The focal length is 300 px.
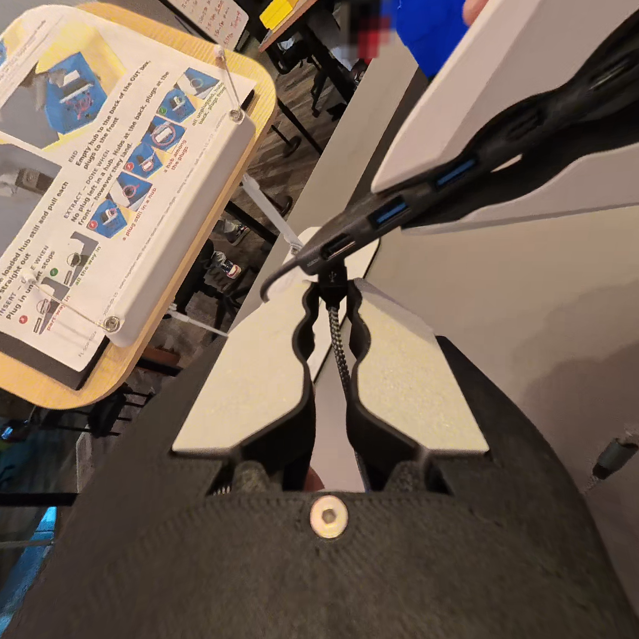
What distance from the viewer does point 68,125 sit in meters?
0.261

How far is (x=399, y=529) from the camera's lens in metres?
0.048

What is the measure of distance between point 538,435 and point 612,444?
0.137 metres

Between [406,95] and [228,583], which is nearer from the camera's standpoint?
[228,583]

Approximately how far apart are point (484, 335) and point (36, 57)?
45.3 cm

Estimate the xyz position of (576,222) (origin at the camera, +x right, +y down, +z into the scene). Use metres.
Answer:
(0.181, -0.069, 0.201)

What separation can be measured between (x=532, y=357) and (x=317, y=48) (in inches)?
100.70

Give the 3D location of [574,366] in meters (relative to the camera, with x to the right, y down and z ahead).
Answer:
(0.152, 0.028, 0.174)

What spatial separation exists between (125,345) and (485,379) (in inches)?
9.63

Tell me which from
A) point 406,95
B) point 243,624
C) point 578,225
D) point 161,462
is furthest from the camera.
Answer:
point 406,95

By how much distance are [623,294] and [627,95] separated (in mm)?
154

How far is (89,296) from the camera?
0.240 metres

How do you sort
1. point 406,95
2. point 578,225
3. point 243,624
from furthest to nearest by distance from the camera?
point 406,95 > point 578,225 > point 243,624

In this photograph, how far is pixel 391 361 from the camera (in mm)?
83

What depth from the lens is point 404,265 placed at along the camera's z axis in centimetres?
29.4

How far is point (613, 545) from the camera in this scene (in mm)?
140

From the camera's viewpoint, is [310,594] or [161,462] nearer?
[310,594]

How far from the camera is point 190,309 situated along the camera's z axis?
9.541 ft

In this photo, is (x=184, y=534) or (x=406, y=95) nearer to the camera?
(x=184, y=534)

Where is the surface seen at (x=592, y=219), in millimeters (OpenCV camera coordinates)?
(187, -69, 195)

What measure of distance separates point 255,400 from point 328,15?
9.156ft

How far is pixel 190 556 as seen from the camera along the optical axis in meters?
0.047

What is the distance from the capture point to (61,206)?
0.828 feet
